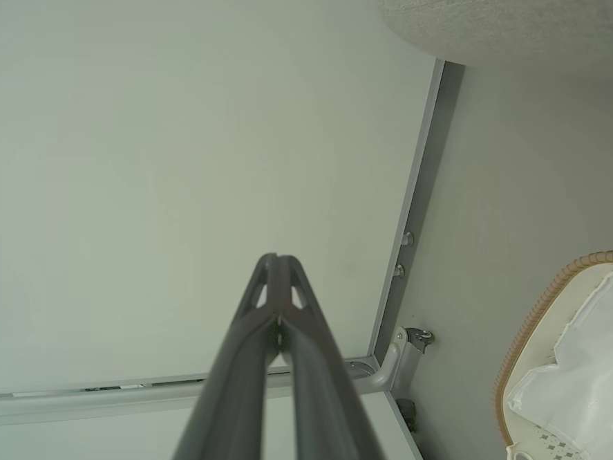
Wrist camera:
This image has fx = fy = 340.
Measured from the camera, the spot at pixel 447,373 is eight hundred thirty-eight millimetres away.
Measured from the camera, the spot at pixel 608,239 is four hundred ninety-one millimetres away.
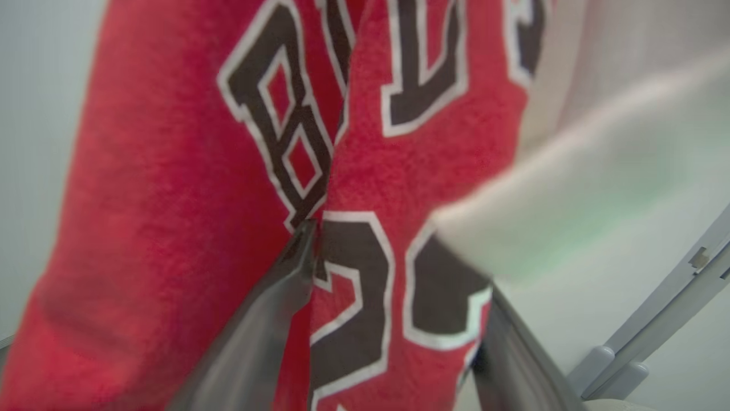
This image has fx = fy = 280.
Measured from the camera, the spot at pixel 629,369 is five hundred sixty-one millimetres away.
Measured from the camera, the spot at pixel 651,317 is five hundred twenty-two millimetres away.
